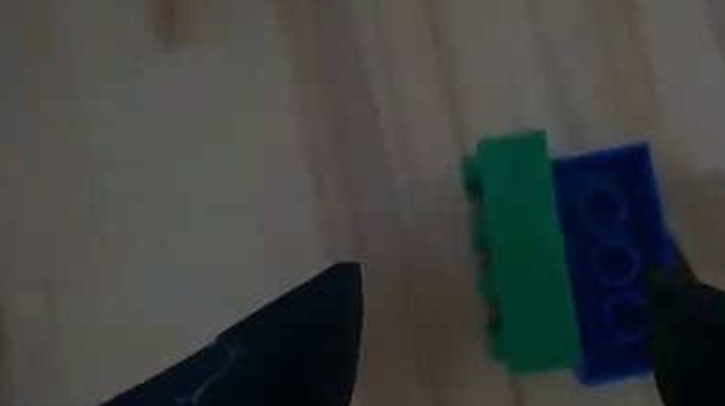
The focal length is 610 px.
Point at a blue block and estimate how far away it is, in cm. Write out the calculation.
Location: (607, 197)
Opposite edges: (606, 149), (632, 376)
Span in pixels = sqrt((632 - 606)^2 + (376 - 149)^2) = 228 px
Actual span ≈ 6.3 cm
Depth = focal length * actual span / span in pixels = 610 * 6.3 / 228 = 16.9 cm
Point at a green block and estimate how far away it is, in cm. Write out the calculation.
Location: (508, 169)
Opposite edges: (500, 136), (538, 369)
Span in pixels = sqrt((538 - 500)^2 + (369 - 136)^2) = 236 px
Actual span ≈ 6.4 cm
Depth = focal length * actual span / span in pixels = 610 * 6.4 / 236 = 16.5 cm
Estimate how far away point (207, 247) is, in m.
0.201
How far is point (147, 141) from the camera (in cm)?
20.6
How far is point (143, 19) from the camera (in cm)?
21.1
